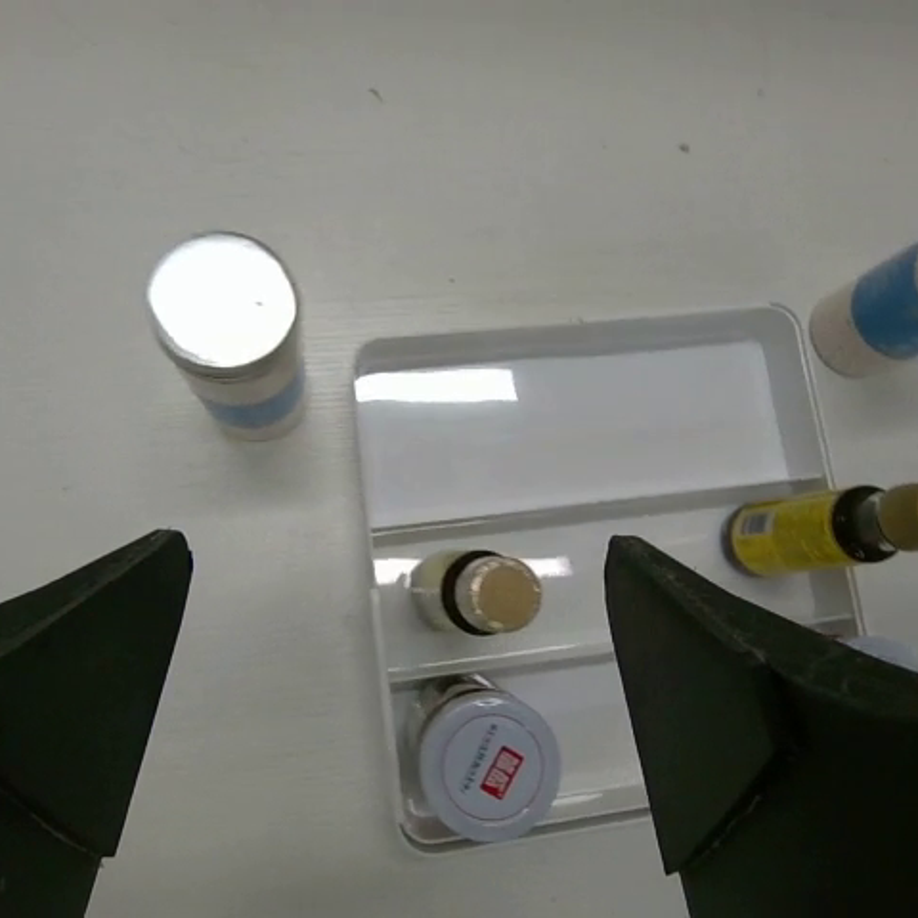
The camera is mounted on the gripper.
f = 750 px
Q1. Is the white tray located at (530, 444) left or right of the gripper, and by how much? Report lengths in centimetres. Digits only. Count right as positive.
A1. 7.0

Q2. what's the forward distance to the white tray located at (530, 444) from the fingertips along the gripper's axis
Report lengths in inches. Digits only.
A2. 8.3

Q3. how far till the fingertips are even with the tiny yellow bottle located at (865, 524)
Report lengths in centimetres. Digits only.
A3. 11.0

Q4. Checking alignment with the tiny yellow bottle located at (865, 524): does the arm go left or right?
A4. right

